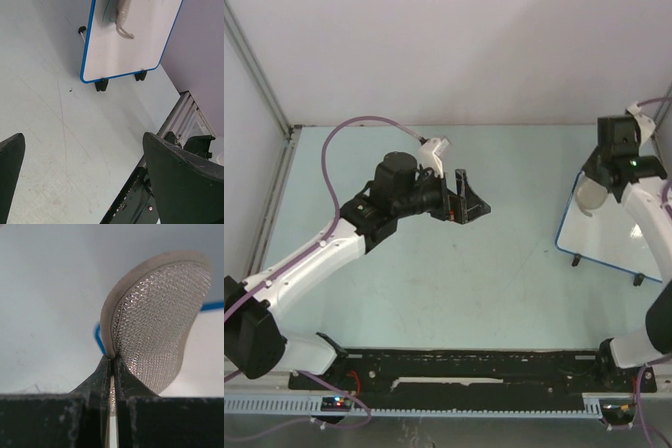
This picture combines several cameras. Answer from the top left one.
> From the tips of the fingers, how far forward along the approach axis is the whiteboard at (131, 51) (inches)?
13.5 in
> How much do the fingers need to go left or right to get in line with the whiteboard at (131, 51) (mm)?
111 mm right
